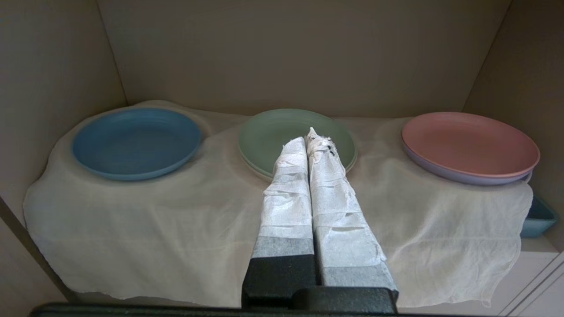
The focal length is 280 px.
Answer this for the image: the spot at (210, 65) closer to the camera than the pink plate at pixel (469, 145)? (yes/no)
no
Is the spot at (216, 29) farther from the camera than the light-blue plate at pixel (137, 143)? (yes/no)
yes
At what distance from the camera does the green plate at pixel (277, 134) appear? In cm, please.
49.5
